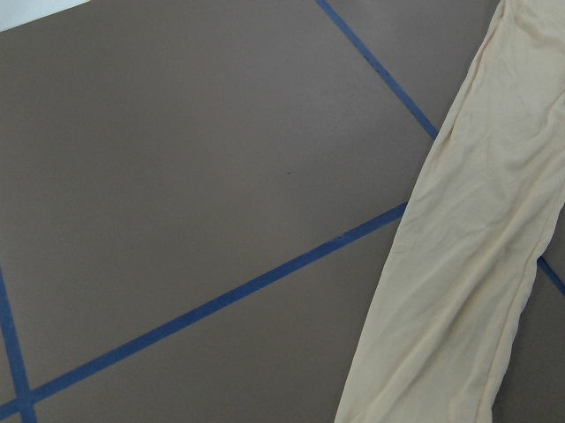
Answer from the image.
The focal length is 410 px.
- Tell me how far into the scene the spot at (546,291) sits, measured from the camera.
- Around 32.7 centimeters
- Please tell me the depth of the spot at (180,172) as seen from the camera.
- Around 37.9 centimeters
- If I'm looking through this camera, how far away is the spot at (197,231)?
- Around 35.3 centimeters
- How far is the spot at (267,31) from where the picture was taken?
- Around 45.5 centimeters
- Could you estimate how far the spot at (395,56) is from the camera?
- Around 43.7 centimeters
